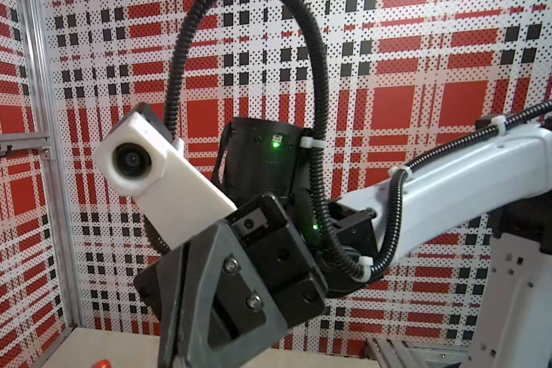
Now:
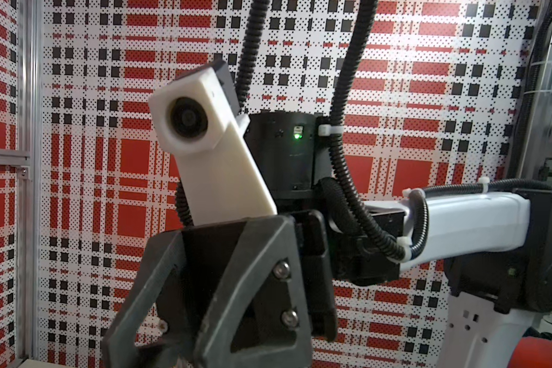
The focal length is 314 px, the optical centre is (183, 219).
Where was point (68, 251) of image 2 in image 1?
[99, 225]
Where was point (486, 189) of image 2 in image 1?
moved
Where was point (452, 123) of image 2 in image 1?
[515, 30]
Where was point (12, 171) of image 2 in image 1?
[35, 154]
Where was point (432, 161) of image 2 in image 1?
[488, 79]
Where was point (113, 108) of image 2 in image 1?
[124, 73]
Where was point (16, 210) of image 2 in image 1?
[45, 190]
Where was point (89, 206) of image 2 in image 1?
hidden
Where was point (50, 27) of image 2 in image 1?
out of view
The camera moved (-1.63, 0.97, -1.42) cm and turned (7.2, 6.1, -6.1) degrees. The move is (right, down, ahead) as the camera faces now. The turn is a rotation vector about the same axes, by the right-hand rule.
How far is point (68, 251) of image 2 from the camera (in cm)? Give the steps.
Same point in image 1: (99, 225)
Lens distortion: small
Corrected for the turn = (99, 225) rotated by (-7.2, -6.1, 6.1) degrees = (59, 254)
Parallax in x = 59 - 68 = -9 px, too small to triangulate
Depth ~ 77.2 cm
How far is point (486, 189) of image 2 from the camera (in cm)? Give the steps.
Same point in image 1: it moved, so can't triangulate
Depth ~ 32.0 cm
